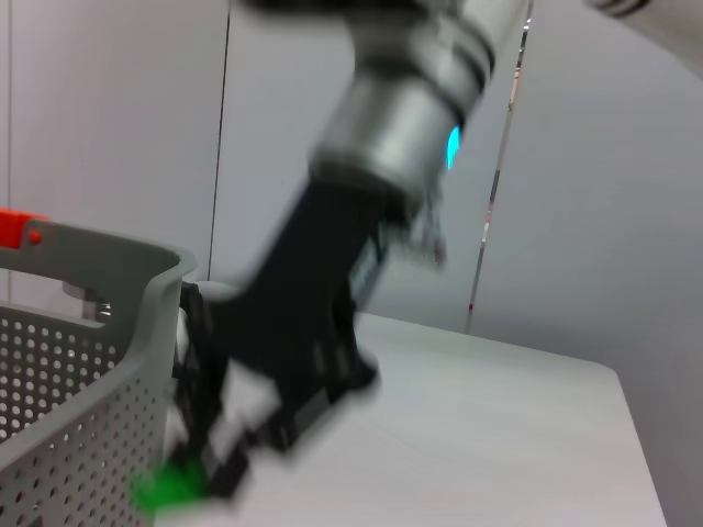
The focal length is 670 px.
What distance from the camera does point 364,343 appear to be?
0.812 meters

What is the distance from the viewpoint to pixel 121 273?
417 mm

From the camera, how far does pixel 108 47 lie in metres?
0.689

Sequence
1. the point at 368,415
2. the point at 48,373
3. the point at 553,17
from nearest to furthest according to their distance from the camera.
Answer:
the point at 48,373 < the point at 368,415 < the point at 553,17

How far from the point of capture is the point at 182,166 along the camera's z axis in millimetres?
877

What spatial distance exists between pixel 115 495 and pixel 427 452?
0.310 metres

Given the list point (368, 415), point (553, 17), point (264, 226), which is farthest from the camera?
point (264, 226)

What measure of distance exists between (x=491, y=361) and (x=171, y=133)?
1.585ft

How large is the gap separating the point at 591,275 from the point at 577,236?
5.6 cm

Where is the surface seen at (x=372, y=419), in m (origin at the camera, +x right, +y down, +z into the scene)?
(0.027, 0.143, 0.629)

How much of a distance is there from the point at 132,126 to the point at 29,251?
35.8cm

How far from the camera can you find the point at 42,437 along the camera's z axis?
25.4cm

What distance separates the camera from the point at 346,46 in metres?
0.895

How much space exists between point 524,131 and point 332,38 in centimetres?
28.1

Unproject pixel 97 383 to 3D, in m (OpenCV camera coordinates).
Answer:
(-0.109, 0.051, 0.298)

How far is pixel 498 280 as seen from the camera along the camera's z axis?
0.929m

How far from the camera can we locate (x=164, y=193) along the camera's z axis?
33.30 inches

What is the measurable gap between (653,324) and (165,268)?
2.378 feet

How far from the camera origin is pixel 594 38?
0.840 metres

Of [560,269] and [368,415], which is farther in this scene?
[560,269]

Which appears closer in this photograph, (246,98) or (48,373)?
(48,373)

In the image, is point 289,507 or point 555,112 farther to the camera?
point 555,112

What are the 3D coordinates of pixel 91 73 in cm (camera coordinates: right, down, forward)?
(-25.1, -19.5, 67.2)
